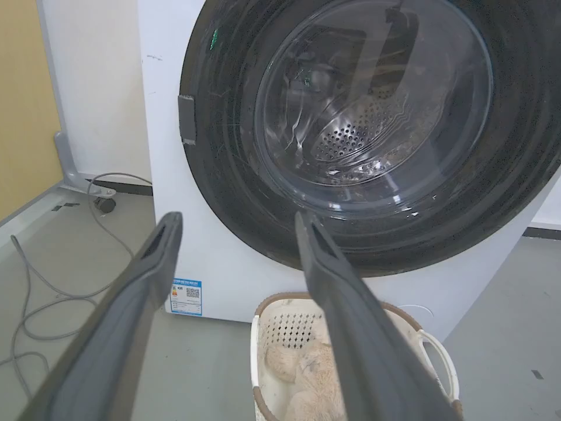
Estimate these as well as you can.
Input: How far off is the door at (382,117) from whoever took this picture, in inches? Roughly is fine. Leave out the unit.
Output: 17
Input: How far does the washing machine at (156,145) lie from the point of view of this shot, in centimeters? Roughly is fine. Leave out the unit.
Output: 40
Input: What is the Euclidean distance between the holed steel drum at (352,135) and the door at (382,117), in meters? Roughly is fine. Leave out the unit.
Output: 0.05
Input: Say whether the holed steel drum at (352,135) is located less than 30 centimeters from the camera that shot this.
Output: no
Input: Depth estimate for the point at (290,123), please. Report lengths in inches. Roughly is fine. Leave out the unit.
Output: 17
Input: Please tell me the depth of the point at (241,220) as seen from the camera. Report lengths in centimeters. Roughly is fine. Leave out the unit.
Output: 44
